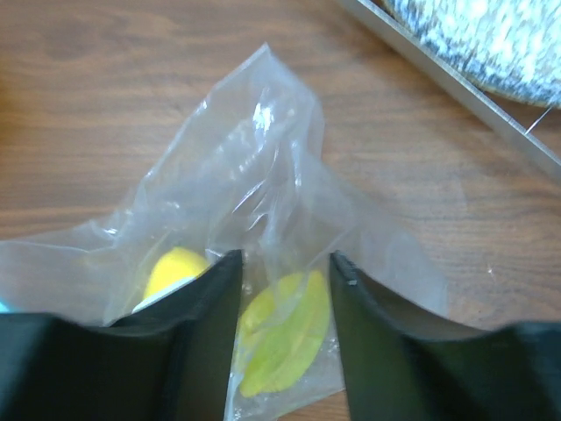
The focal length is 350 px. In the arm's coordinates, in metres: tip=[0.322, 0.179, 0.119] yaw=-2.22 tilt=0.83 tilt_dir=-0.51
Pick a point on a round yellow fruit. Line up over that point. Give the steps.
Round yellow fruit: pixel (180, 263)
Where the gripper would land: (308, 231)
Gap right in the picture ~ -0.093 m
Gap up in the picture ~ -0.023 m
Picture right, in the arm's axes = (cos(yaw), sin(yaw)) = (cos(-2.22), sin(-2.22)) = (-0.605, -0.797)
Picture up, in the arm's axes = (-sin(yaw), cos(yaw)) = (0.797, -0.605)
Move = gap right * picture right + gap up * picture up = -0.093 * (-0.605, -0.797) + (-0.023) * (0.797, -0.605) = (0.038, 0.088) m
Target = tip + move = (0.322, 0.179) + (0.038, 0.088) = (0.360, 0.267) m
Distance to move = sqrt(0.038**2 + 0.088**2) = 0.096 m
Lined up already (within 0.02 m)? 0.096 >= 0.02, so no
